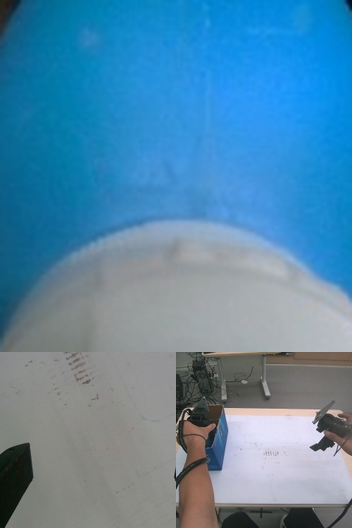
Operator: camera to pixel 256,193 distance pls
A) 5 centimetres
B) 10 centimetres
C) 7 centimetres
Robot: C
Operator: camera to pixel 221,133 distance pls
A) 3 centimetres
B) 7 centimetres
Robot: B
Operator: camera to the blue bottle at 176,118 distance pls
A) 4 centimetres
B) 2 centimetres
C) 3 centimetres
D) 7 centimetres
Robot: D
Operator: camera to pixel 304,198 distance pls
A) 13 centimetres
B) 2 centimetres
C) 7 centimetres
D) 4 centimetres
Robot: C
